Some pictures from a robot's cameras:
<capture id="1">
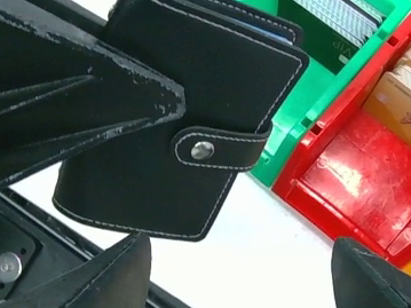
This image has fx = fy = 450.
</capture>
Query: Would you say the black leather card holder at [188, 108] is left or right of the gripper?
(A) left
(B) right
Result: A
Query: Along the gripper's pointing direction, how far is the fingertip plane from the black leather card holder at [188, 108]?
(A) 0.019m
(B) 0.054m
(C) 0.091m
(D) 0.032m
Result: B
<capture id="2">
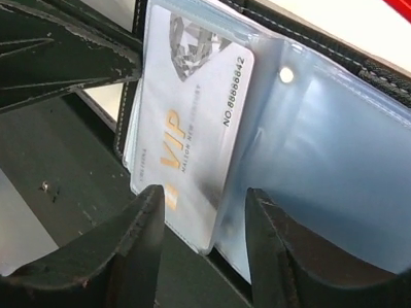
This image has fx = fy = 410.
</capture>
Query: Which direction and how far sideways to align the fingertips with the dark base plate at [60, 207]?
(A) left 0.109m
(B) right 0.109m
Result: A
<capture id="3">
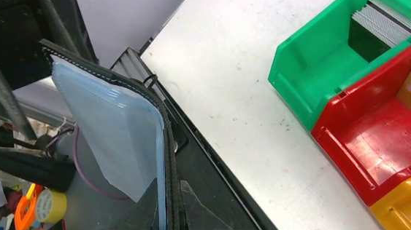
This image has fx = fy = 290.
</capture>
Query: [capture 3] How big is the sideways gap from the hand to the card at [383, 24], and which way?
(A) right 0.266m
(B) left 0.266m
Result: A
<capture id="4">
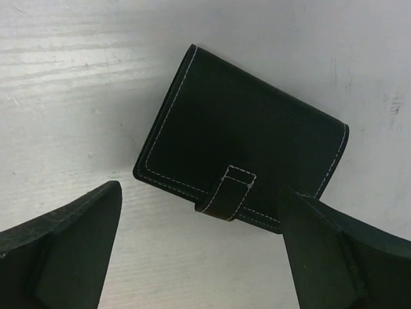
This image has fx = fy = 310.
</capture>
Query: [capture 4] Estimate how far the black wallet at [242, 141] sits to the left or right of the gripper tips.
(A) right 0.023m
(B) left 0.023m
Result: A
